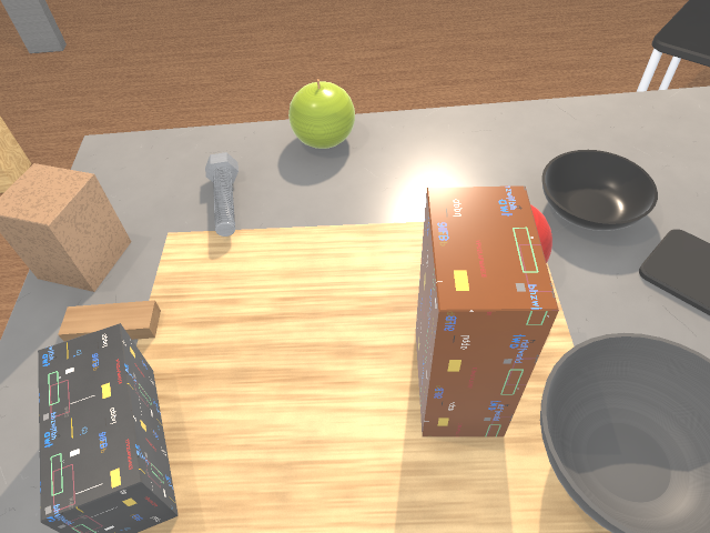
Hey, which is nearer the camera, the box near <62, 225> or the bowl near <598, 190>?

the box

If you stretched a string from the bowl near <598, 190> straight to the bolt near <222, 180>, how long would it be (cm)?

39.4 cm

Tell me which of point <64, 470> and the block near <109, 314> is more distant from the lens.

the block near <109, 314>

